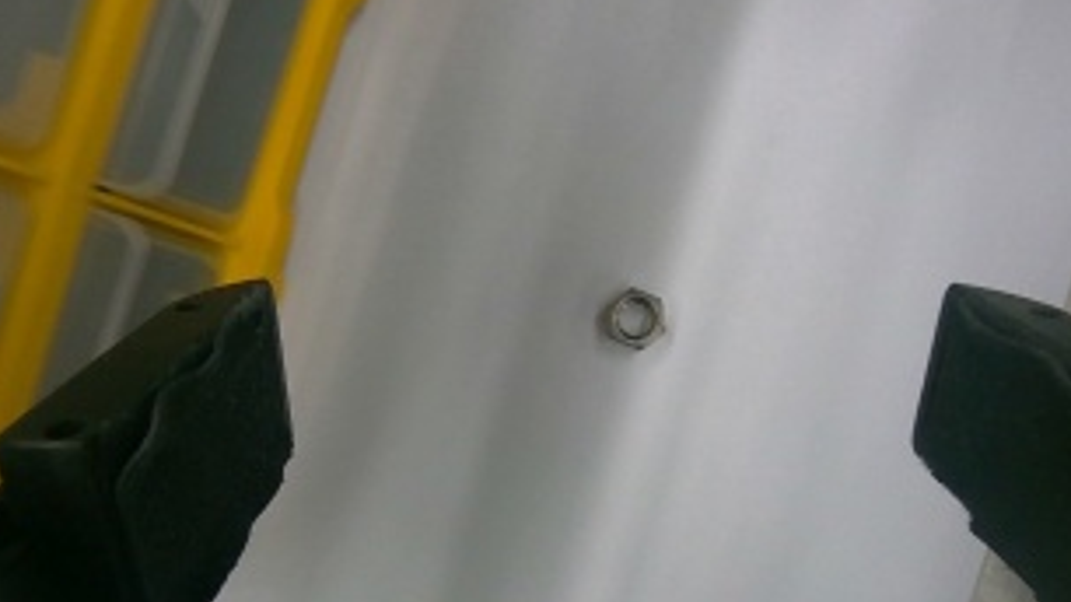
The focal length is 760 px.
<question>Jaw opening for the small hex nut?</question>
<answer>Close to 22 mm.</answer>
